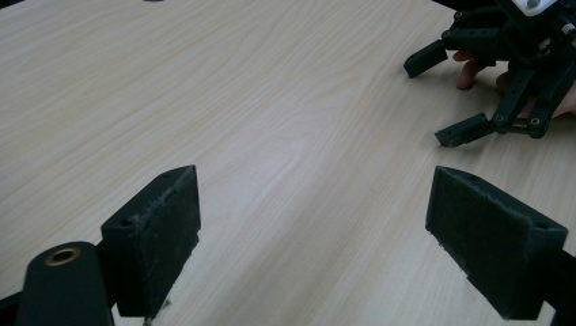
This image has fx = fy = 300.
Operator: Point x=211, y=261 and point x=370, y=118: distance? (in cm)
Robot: 18.8 cm
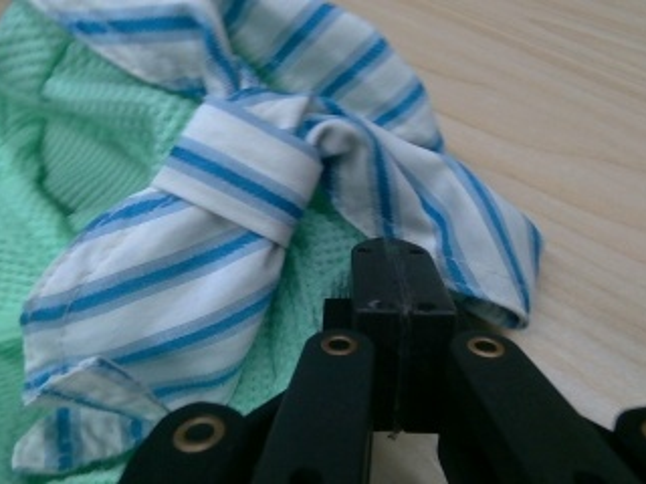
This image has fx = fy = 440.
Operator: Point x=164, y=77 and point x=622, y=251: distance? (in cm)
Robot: 13.4 cm
